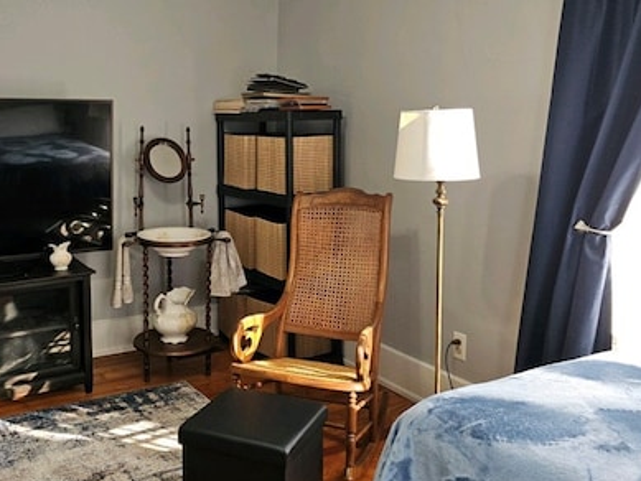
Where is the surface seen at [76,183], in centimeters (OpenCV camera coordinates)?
(-125, -29, 359)

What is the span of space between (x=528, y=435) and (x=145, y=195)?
3068 millimetres

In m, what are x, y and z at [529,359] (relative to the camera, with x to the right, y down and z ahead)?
(0.77, 0.44, 2.79)

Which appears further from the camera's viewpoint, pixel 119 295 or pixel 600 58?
pixel 119 295

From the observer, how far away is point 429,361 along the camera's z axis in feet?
11.5

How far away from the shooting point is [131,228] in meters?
4.11

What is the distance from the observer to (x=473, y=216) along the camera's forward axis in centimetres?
319

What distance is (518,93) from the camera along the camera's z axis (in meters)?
2.93

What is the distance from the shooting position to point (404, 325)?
3.67 meters

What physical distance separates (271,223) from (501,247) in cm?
132

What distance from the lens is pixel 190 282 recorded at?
4.36m

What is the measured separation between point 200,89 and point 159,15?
49 cm

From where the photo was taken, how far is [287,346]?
3.87m

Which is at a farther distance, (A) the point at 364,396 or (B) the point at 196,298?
(B) the point at 196,298

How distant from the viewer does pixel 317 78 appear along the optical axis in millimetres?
4122

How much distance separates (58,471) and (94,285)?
4.75 feet

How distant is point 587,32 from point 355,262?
1370 mm

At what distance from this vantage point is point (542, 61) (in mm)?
2809

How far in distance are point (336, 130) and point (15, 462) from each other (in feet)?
7.30

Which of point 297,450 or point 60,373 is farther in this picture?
point 60,373

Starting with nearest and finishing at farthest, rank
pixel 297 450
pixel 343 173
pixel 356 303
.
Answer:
pixel 297 450 → pixel 356 303 → pixel 343 173

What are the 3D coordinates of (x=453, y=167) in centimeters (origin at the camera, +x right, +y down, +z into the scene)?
(47, -26, 257)

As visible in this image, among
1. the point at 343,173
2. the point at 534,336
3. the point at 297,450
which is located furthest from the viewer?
the point at 343,173
